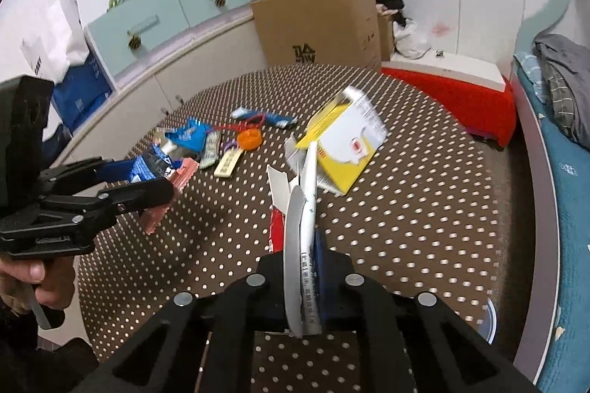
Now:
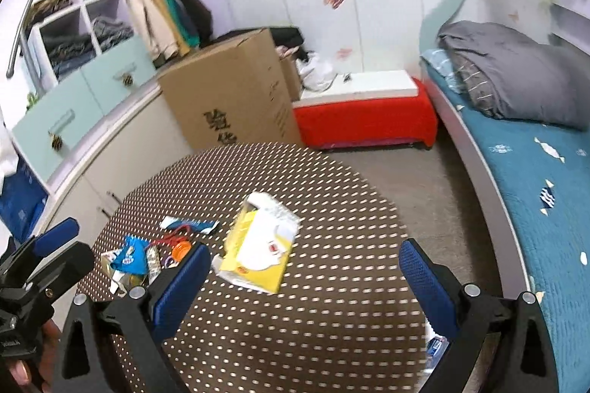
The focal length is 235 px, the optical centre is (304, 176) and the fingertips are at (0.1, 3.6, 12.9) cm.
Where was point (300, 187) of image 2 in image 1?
[391, 108]
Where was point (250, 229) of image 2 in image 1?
[338, 120]
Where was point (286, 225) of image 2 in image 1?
[373, 132]
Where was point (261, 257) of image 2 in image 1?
[342, 149]
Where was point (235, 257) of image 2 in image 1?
[316, 137]
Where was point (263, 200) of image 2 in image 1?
[358, 97]
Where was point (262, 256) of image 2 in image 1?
[343, 149]
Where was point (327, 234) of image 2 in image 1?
[412, 153]
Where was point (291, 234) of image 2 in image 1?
[376, 142]
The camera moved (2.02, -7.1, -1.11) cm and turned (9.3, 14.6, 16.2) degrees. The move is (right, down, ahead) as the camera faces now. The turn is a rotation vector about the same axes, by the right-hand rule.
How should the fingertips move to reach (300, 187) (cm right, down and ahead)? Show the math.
In image 1: (391, 108)
Lens distortion: too large to triangulate
Estimated depth ≈ 31.2 cm
Right of the camera = (x - centre x) · depth / focal length = (300 - 304) · 31.2 / 235 = -0.5 cm
Down from the camera = (y - centre y) · depth / focal length = (187 - 176) · 31.2 / 235 = 1.5 cm
Offset = (right, down, depth) - fingertips = (-0.5, 1.5, 31.2) - (0.1, 3.6, 12.9) = (-0.6, -2.1, 18.3) cm
Between the fingers? no
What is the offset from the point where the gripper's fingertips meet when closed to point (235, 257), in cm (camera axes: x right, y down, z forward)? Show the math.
In image 1: (316, 137)
Lens distortion: too large to triangulate
Estimated depth ≈ 20.3 cm
Right of the camera ≈ -6.5 cm
Down from the camera ≈ 7.6 cm
Offset = (right, down, depth) - fingertips = (-6.5, 7.6, 20.3) - (0.1, 3.6, 12.9) = (-6.6, 4.0, 7.4) cm
Between the fingers? no
